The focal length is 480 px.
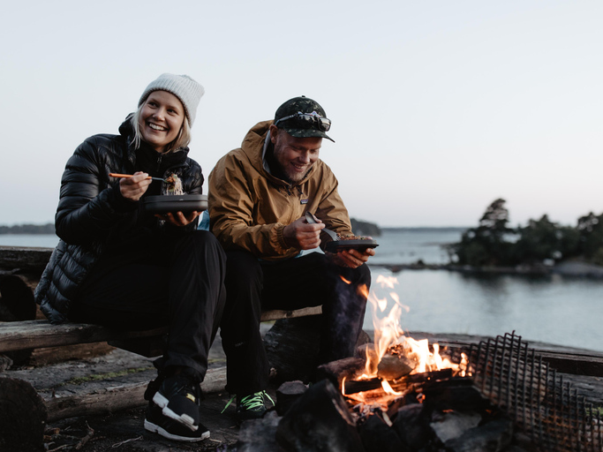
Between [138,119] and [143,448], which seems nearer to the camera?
[143,448]

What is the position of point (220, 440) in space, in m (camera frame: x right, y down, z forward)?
(-0.45, 1.19, 2.70)

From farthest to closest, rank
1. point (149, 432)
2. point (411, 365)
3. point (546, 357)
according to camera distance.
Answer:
point (546, 357), point (149, 432), point (411, 365)

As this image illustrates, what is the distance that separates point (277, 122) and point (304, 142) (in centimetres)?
28

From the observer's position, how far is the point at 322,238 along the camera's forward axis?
385 centimetres

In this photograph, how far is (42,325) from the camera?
2.70 metres

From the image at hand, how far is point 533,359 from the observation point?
2.33 meters

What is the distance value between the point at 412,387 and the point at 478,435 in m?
0.40

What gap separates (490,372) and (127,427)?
82.3 inches

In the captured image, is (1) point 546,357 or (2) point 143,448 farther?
(1) point 546,357

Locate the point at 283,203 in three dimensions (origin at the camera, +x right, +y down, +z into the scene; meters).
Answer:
(-0.13, -0.17, 3.66)

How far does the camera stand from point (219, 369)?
153 inches

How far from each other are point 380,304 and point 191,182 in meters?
1.49

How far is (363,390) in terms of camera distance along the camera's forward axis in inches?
92.0

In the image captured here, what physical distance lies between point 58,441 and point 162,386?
0.69 m

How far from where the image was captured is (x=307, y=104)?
3457 millimetres

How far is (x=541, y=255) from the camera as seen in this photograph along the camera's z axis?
51.3 meters

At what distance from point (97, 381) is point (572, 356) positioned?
135 inches

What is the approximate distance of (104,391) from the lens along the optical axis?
3.11 m

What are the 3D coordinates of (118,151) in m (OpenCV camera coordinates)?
(-1.14, -0.47, 3.03)

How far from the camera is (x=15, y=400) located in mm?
2195

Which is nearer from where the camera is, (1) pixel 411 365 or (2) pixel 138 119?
(1) pixel 411 365

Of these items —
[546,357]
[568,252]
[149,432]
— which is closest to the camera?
[149,432]
